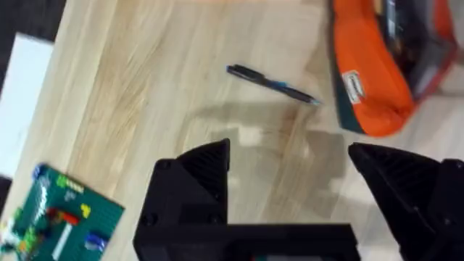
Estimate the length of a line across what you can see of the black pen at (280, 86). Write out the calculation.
Actual size ≈ 14.3 cm
Opposite edges: (228, 66), (320, 102)
Size in the image = √((320 - 228)² + (102 - 66)²) = 99 px
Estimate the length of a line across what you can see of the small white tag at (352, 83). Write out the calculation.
Actual size ≈ 4.1 cm
Opposite edges: (349, 71), (358, 102)
Size in the image = √((358 - 349)² + (102 - 71)²) = 32 px
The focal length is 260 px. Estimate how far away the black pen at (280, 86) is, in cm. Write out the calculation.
Distance = focal length · actual size / size in the image = 260 · 14.3 / 99 = 37.6 cm
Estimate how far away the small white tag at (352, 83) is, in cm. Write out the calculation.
Distance = focal length · actual size / size in the image = 260 · 4.1 / 32 = 33.3 cm
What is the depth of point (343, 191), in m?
0.373
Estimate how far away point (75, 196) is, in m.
0.423
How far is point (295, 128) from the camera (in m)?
0.382
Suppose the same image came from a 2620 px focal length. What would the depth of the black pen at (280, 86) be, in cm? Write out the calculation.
Distance = focal length · actual size / size in the image = 2620 · 14.3 / 99 = 378.4 cm
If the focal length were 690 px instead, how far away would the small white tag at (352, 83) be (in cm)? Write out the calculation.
Distance = focal length · actual size / size in the image = 690 · 4.1 / 32 = 88.4 cm
